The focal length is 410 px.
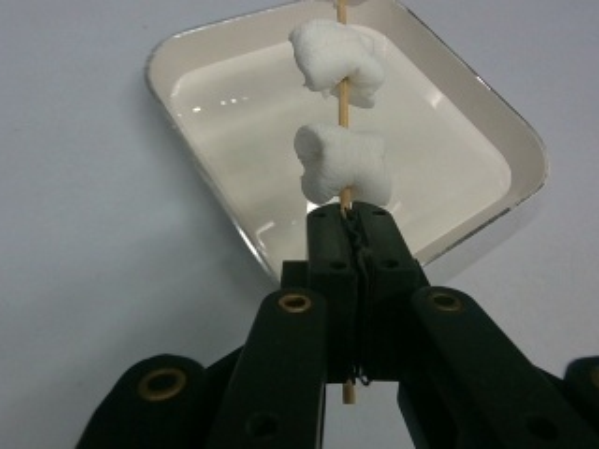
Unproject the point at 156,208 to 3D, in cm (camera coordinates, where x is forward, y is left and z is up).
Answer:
(16.7, 5.8, 0.7)

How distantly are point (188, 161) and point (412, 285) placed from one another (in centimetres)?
13.0

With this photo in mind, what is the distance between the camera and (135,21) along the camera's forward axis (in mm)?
217

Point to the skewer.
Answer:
(343, 103)

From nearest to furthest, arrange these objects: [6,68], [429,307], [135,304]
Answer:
[429,307] → [135,304] → [6,68]

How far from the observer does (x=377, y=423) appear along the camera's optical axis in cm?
14.0

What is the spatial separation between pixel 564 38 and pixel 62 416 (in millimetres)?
345

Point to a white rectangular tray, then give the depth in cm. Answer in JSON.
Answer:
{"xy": [525, 148], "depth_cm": 19.5}

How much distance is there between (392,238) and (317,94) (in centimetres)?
14.0

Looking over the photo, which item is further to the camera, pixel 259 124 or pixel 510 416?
pixel 259 124

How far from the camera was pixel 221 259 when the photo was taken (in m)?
0.161

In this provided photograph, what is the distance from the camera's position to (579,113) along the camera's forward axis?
23.5cm

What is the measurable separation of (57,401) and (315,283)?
4.18 inches

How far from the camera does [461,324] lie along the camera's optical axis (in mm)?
66

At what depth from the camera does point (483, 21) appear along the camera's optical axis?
10.39 inches

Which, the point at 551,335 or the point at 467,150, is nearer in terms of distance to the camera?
the point at 551,335

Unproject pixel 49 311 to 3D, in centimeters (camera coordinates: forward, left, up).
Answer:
(14.3, 8.7, -3.0)

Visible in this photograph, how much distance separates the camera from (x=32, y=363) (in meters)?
0.134

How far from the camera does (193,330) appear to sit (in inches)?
5.77
